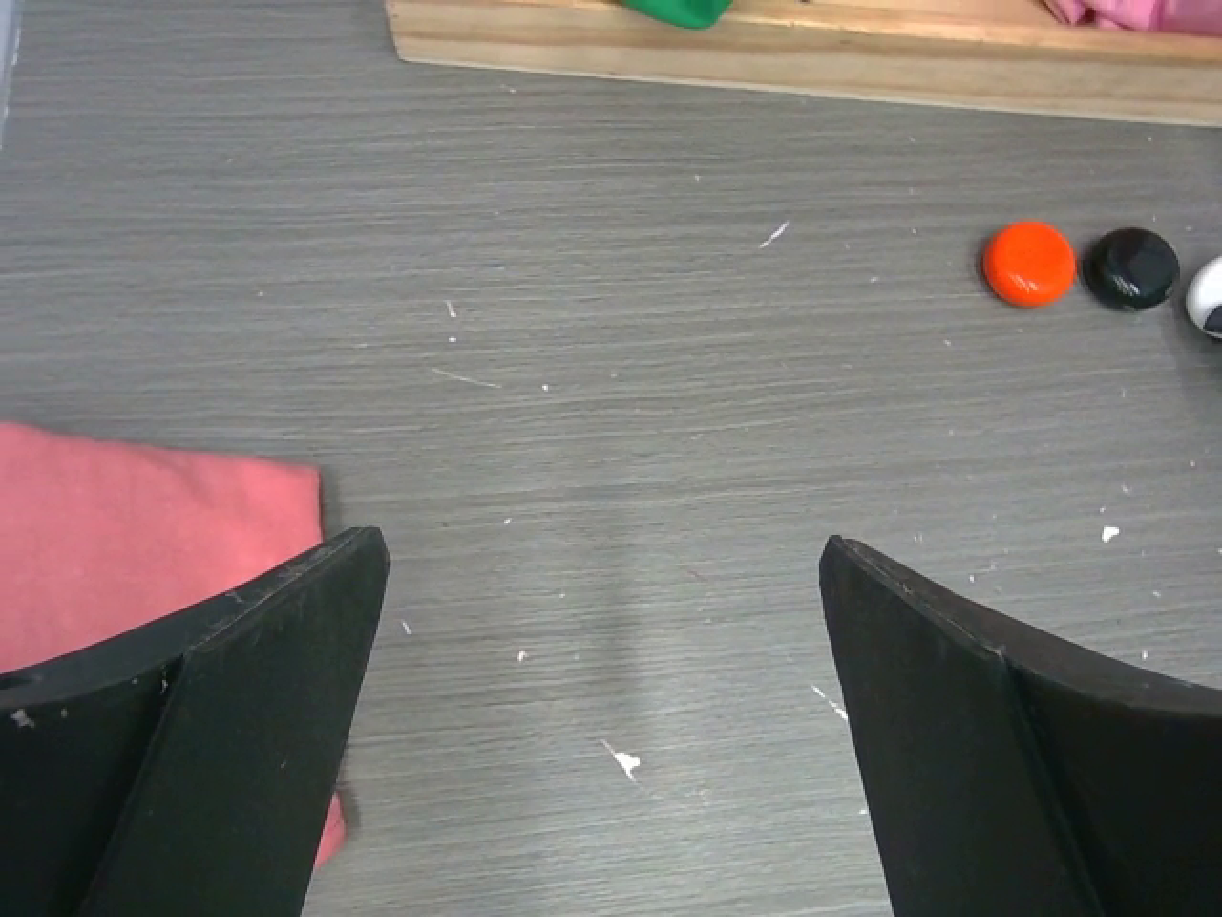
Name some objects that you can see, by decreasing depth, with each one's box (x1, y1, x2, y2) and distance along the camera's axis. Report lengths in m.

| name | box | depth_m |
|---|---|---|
| wooden tray | [386, 0, 1222, 124] | 0.414 |
| black button | [1083, 227, 1180, 311] | 0.412 |
| orange button | [983, 222, 1077, 308] | 0.408 |
| pink cloth | [0, 422, 321, 672] | 0.324 |

